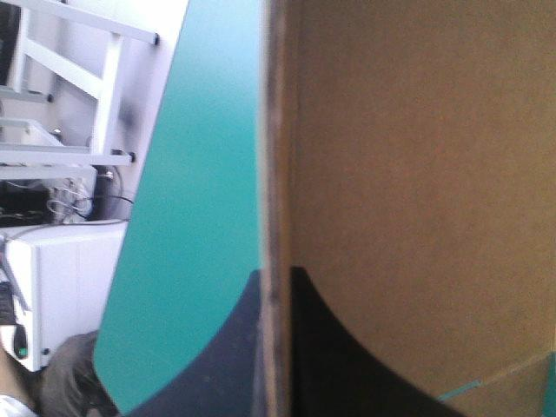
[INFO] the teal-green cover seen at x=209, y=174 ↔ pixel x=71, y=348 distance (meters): 1.114
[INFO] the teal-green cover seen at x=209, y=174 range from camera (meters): 0.505
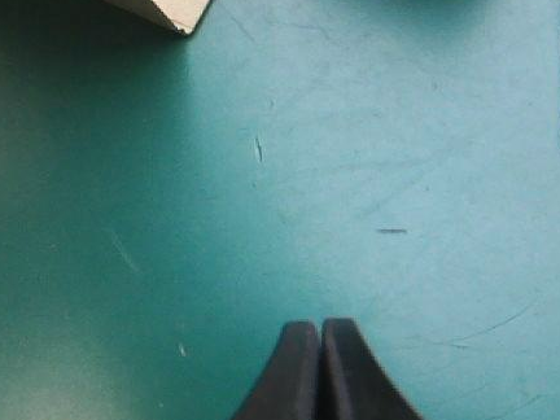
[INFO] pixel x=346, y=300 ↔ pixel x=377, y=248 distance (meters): 0.019
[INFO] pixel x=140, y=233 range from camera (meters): 0.203
